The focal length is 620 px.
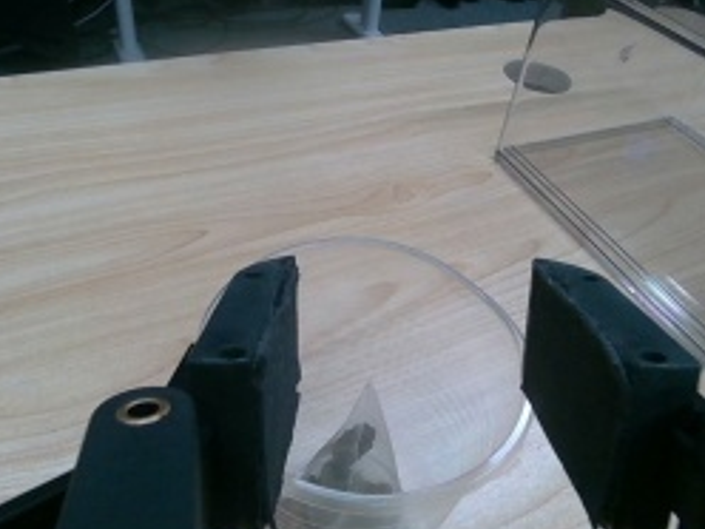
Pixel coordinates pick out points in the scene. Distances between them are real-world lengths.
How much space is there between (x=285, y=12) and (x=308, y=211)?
182.5 centimetres

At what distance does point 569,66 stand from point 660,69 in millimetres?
50

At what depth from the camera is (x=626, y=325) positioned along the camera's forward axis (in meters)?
0.08

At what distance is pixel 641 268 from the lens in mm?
280

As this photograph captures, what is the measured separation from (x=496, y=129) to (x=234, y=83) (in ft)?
0.54

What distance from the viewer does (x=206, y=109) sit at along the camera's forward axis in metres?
0.36

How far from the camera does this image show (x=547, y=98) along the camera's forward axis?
1.012ft

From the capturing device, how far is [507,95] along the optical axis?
1.373 ft

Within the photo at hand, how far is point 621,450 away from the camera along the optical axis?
0.247 ft

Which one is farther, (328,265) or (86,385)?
(86,385)

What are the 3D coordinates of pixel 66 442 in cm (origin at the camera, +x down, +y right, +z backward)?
(5.9, -9.5, -20.4)

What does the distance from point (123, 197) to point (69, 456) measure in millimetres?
137

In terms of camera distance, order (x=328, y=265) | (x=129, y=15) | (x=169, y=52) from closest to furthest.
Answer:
1. (x=328, y=265)
2. (x=129, y=15)
3. (x=169, y=52)

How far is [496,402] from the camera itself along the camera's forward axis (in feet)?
0.42

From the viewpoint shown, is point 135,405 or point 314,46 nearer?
point 135,405

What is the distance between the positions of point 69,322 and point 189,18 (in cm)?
182.0

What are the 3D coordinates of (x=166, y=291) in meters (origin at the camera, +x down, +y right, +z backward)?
(0.011, -0.078, -0.257)

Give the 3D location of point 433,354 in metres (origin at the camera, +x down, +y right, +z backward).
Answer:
(0.023, 0.021, -0.157)

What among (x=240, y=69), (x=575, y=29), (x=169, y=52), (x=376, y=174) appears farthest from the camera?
(x=169, y=52)

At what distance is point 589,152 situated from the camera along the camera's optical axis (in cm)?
29.2

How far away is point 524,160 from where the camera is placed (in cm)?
33.5

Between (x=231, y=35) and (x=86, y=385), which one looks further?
(x=231, y=35)
